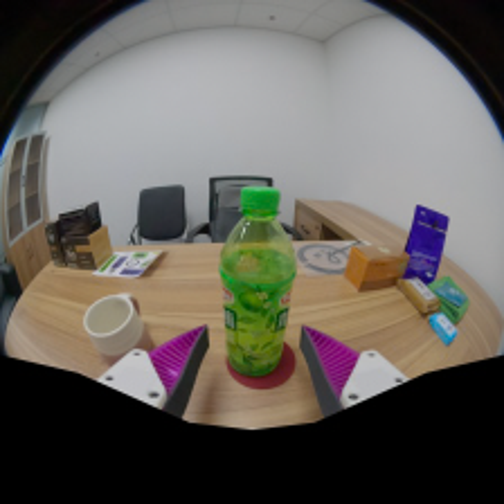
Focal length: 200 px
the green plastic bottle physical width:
5.2 centimetres
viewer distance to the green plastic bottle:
13.6 centimetres
